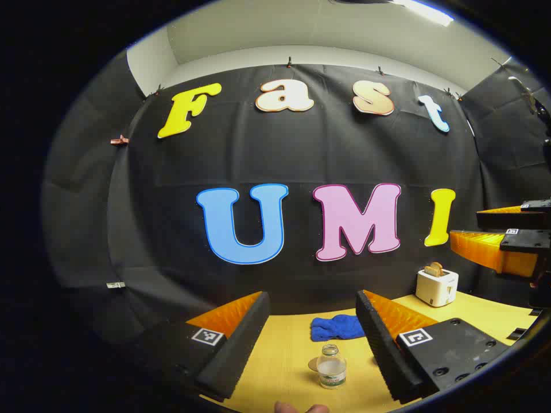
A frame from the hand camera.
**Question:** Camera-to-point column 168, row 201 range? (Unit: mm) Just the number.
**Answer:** 651

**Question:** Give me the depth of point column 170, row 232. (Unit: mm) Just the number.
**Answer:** 658

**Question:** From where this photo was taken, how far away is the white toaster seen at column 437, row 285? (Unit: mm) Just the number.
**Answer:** 467

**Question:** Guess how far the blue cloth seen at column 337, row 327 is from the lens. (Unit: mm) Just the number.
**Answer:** 533

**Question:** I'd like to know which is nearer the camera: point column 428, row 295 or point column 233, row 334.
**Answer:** point column 233, row 334

